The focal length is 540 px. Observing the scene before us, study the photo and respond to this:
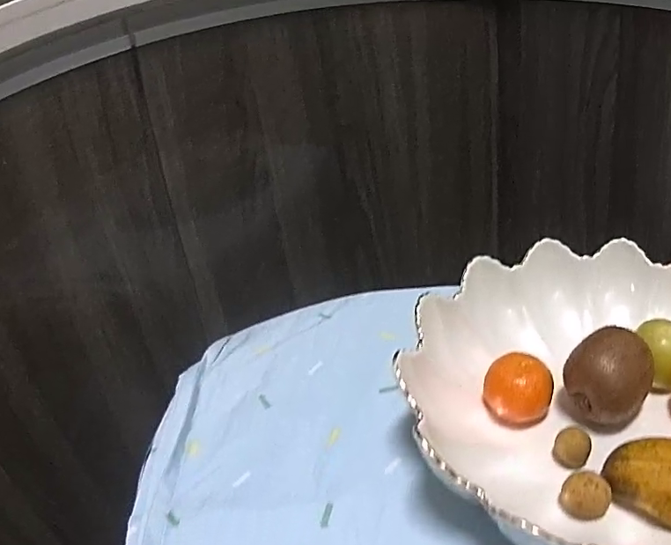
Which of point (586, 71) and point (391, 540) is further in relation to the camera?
point (586, 71)

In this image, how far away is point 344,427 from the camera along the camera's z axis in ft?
1.15

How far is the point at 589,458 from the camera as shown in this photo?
284mm

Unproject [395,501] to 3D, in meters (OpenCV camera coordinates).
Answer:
(0.033, 0.130, 0.288)

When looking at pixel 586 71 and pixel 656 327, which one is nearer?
pixel 656 327

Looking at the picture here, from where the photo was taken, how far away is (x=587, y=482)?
0.794 ft

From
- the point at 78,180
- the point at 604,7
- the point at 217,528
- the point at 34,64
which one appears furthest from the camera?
the point at 604,7

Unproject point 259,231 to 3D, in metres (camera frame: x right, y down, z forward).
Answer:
(-0.079, -0.043, 0.559)

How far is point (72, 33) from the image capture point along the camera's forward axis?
389 mm

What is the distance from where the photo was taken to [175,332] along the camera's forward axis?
536mm

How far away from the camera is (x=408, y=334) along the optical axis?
0.43m

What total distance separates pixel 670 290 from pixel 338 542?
0.30 metres

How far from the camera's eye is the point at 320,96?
0.55 meters

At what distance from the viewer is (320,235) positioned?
0.60m

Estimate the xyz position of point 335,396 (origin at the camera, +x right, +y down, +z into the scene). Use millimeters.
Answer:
(-1, 87, 378)

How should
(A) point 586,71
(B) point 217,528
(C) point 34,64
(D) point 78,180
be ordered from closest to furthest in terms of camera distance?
(B) point 217,528 → (C) point 34,64 → (D) point 78,180 → (A) point 586,71

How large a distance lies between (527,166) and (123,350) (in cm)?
53.6

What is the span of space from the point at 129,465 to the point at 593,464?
47.3cm

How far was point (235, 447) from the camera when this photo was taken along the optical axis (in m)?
0.34

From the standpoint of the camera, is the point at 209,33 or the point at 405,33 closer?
the point at 209,33

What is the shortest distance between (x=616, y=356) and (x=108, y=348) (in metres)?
0.44

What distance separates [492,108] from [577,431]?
1.703ft

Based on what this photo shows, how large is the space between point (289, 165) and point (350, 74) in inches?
4.64
